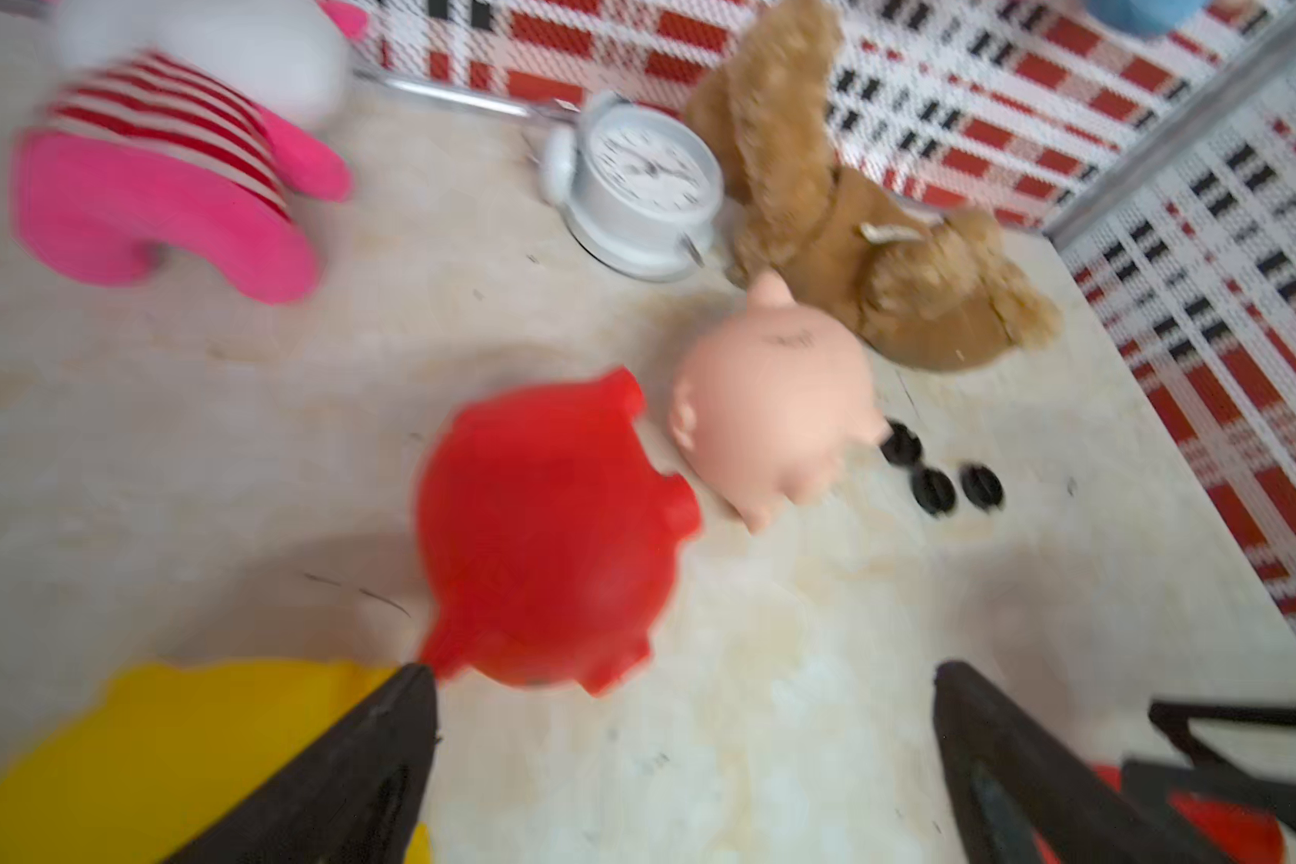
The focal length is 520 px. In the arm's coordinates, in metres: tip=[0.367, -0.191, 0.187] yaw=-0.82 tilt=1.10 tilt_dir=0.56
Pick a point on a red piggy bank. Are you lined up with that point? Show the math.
Red piggy bank: pixel (552, 522)
Going straight down, the gripper lands at: (540, 740)
Gap right in the image ≈ -0.018 m, after correcting for the viewing angle (in raw pixels, the point is right of the landing spot)
Gap up in the image ≈ 0.055 m
Image right, in the arm's axes = (cos(yaw), sin(yaw)) = (cos(-0.82), sin(-0.82)) = (0.682, -0.731)
Image up, in the arm's axes = (-sin(yaw), cos(yaw)) = (0.731, 0.682)
Move = gap right × image right + gap up × image up = -0.018 × (0.682, -0.731) + 0.055 × (0.731, 0.682) = (0.028, 0.051) m
New position = tip + move = (0.367, -0.191) + (0.028, 0.051) = (0.395, -0.140) m
Length of the move = √(0.028² + 0.051²) = 0.058 m
Lined up (within 0.02 m)? 0.058 ≥ 0.02, so no
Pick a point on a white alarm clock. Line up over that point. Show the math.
White alarm clock: pixel (629, 173)
Going straight down, the gripper lands at: (540, 740)
Gap right in the image ≈ 0.007 m
Gap up in the image ≈ 0.309 m
Image right, in the arm's axes = (cos(yaw), sin(yaw)) = (cos(-0.82), sin(-0.82)) = (0.682, -0.731)
Image up, in the arm's axes = (-sin(yaw), cos(yaw)) = (0.731, 0.682)
Move = gap right × image right + gap up × image up = 0.007 × (0.682, -0.731) + 0.309 × (0.731, 0.682) = (0.231, 0.206) m
New position = tip + move = (0.367, -0.191) + (0.231, 0.206) = (0.598, 0.015) m
Length of the move = √(0.231² + 0.206²) = 0.310 m
Lined up already (within 0.02 m)? 0.310 ≥ 0.02, so no
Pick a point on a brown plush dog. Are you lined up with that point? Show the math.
Brown plush dog: pixel (921, 288)
Going straight down, the gripper lands at: (540, 740)
Gap right in the image ≈ 0.177 m
Gap up in the image ≈ 0.213 m
Image right, in the arm's axes = (cos(yaw), sin(yaw)) = (cos(-0.82), sin(-0.82)) = (0.682, -0.731)
Image up, in the arm's axes = (-sin(yaw), cos(yaw)) = (0.731, 0.682)
Move = gap right × image right + gap up × image up = 0.177 × (0.682, -0.731) + 0.213 × (0.731, 0.682) = (0.276, 0.016) m
New position = tip + move = (0.367, -0.191) + (0.276, 0.016) = (0.643, -0.175) m
Length of the move = √(0.276² + 0.016²) = 0.276 m
Lined up (within 0.02 m)? 0.276 ≥ 0.02, so no
